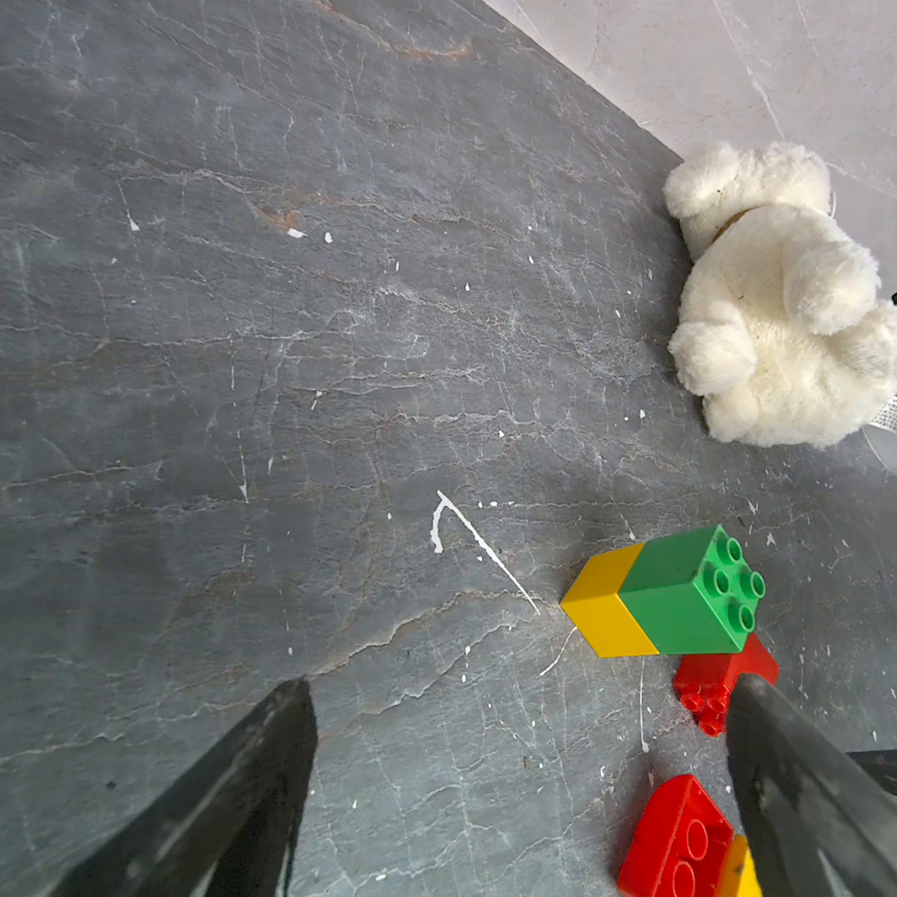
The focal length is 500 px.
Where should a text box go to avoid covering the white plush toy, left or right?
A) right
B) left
B)
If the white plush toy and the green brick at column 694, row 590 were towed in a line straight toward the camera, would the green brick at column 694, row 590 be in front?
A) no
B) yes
B)
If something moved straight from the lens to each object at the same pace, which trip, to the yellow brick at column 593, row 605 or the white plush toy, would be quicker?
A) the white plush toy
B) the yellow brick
B)
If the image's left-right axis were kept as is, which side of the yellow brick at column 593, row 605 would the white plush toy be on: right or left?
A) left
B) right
B)
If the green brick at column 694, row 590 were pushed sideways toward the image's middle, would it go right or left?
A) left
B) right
A)
